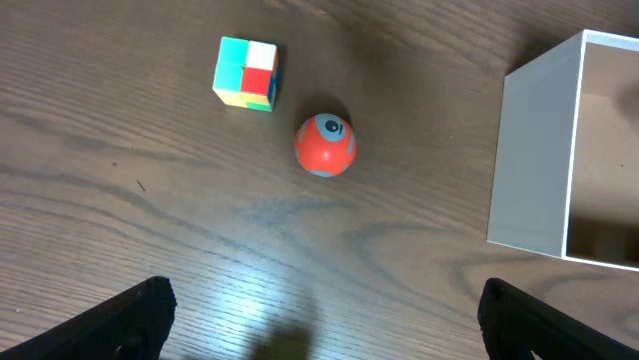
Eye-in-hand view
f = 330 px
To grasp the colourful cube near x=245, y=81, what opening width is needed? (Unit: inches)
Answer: 2.1 in
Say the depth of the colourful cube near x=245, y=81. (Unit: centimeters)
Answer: 28.8 cm
